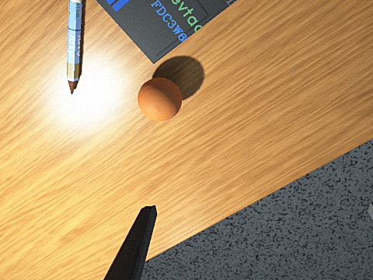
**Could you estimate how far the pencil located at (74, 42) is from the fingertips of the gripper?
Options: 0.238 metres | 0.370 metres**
0.238 metres

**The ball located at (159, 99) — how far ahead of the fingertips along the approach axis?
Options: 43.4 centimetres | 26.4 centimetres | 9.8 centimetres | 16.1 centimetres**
16.1 centimetres

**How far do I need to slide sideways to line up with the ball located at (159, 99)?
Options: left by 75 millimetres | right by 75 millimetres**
left by 75 millimetres

